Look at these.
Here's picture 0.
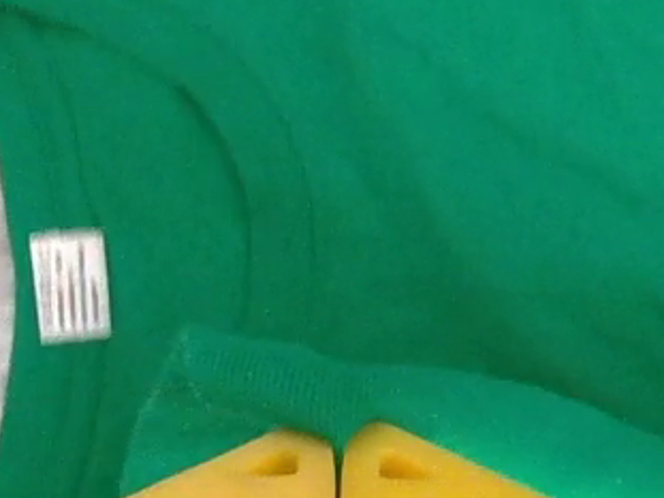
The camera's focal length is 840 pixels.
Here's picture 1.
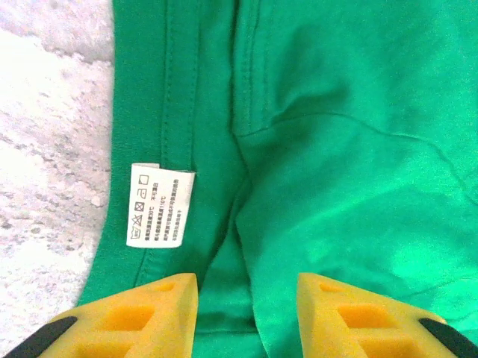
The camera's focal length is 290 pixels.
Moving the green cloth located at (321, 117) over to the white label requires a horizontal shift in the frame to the left.
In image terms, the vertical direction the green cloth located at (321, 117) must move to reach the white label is down.
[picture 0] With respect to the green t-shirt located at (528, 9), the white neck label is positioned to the left in the frame.
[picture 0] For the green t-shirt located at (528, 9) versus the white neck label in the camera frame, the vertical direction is up.
